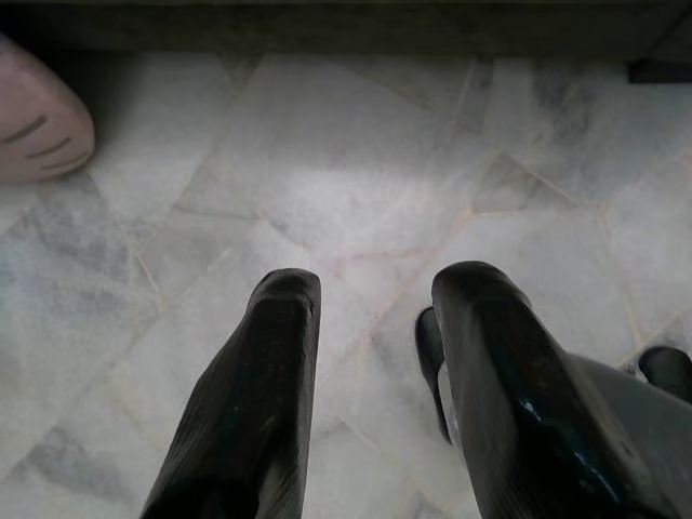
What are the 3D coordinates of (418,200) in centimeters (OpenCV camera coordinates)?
(10.1, -8.8, 65.4)

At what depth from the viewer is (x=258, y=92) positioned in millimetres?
714

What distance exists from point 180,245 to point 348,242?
0.274 metres

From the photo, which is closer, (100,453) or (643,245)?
(643,245)

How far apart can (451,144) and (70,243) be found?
64.4 cm

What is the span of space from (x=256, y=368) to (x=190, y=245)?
68.4 centimetres

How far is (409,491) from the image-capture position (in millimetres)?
623

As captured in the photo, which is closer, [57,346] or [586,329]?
[586,329]

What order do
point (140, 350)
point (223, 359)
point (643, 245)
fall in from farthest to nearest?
1. point (140, 350)
2. point (643, 245)
3. point (223, 359)

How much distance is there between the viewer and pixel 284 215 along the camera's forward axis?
682 mm

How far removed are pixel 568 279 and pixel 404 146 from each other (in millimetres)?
303

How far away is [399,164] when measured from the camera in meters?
0.663

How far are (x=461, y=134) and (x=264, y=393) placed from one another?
0.655 meters

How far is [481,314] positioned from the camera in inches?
2.95

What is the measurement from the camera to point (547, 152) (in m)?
0.636

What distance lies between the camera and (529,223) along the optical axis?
63.0 centimetres

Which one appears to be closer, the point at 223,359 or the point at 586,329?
the point at 223,359

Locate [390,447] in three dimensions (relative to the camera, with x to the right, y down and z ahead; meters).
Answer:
(0.057, 0.268, 0.630)

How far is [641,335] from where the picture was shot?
598mm

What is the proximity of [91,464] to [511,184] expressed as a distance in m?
0.787

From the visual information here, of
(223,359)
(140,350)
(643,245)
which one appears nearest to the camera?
(223,359)

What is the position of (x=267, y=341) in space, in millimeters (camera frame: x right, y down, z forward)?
(-13, 12, 66)

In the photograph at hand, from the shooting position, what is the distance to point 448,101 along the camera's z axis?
2.172ft
